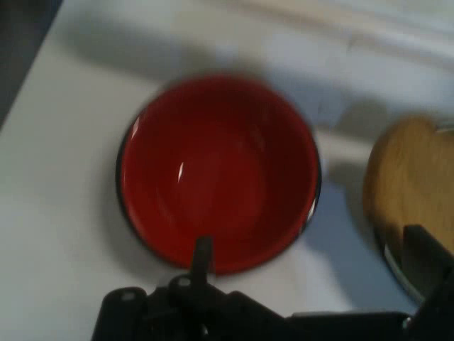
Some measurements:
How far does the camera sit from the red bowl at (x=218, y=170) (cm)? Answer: 37.6 cm or so.
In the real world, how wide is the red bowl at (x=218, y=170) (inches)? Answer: It measures about 6.2 in.
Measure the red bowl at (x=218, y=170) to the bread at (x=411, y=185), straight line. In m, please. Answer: It's about 0.155 m.
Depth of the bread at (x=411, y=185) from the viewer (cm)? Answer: Depth: 30.8 cm.
